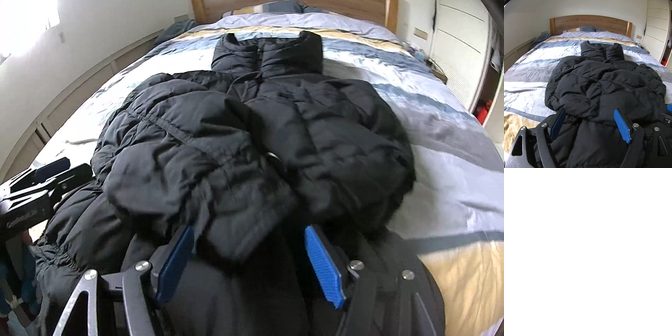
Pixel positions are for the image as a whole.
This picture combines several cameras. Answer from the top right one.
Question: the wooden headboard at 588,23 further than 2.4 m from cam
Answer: no

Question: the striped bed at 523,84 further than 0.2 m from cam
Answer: yes

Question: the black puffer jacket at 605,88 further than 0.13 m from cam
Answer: yes

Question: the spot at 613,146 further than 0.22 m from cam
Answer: no

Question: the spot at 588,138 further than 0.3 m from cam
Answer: no

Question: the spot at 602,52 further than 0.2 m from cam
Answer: yes

